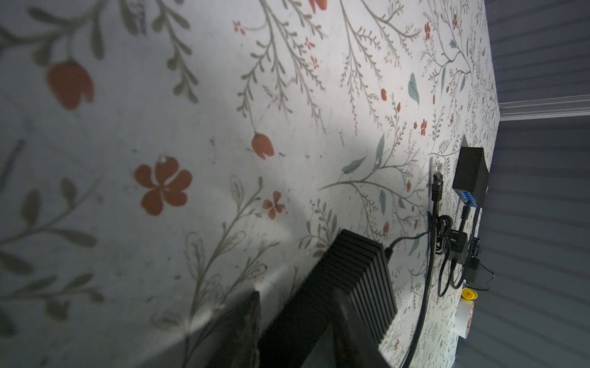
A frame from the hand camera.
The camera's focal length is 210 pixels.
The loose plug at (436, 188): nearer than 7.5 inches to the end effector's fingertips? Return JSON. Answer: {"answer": false}
